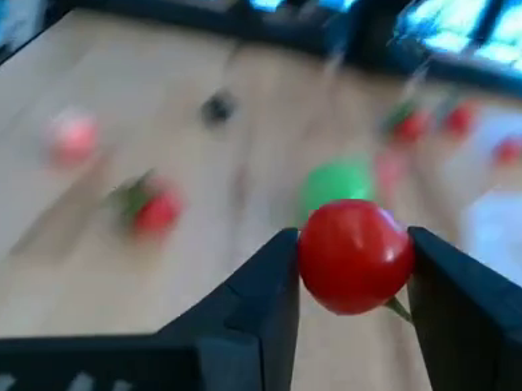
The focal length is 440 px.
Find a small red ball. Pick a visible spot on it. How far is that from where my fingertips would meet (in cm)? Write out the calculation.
Where the fingertips would meet: pixel (359, 248), depth ≈ 10.9 cm
Small red ball: pixel (354, 256), depth ≈ 9.1 cm
Ahead = object depth - fingertip depth = 9.1 - 10.9 = -1.8 cm
Right of the fingertips ≈ -0.3 cm
Down from the fingertips ≈ -0.1 cm
Total distance = √(ahead² + right² + down²) = √((-1.8)² + (-0.3)² + (-0.1)²) = 1.8 cm
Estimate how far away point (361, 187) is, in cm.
29.1
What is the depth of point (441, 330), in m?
0.082
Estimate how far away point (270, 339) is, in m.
0.067
